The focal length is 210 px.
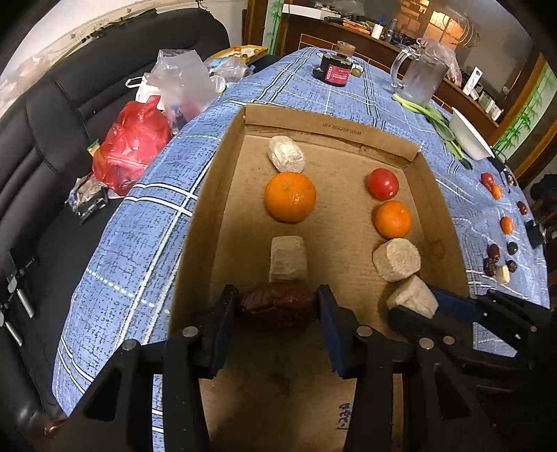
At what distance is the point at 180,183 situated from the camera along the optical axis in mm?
158

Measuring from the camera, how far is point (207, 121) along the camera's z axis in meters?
0.205

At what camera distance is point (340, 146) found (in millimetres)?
211

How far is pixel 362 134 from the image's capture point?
0.636ft

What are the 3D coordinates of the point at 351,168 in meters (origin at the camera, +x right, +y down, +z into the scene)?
(0.075, -0.067, 0.202)

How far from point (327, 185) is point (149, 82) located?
0.617 m

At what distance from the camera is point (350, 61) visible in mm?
278

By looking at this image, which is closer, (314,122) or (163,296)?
(163,296)

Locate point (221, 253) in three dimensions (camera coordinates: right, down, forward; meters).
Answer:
(-0.038, 0.013, 0.142)

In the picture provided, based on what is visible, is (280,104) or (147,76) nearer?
(280,104)

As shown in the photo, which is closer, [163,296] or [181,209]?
[163,296]

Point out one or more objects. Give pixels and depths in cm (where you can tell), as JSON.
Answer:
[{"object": "dark red date", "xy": [276, 307], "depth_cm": 10.6}, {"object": "dark jar", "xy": [336, 68], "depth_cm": 28.2}, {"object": "pale sugarcane chunk", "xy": [412, 299], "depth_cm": 11.5}, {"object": "shallow cardboard box", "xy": [209, 195], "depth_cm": 12.9}, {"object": "red tomato", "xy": [383, 183], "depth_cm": 17.0}, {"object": "glass mug", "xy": [421, 75]}]

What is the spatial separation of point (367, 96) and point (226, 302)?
41.5 centimetres

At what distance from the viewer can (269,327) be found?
111 millimetres

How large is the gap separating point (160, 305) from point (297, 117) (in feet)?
0.646

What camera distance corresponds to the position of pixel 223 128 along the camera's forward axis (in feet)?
0.652

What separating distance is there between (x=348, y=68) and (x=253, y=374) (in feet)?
1.451

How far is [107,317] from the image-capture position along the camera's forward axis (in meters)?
0.099
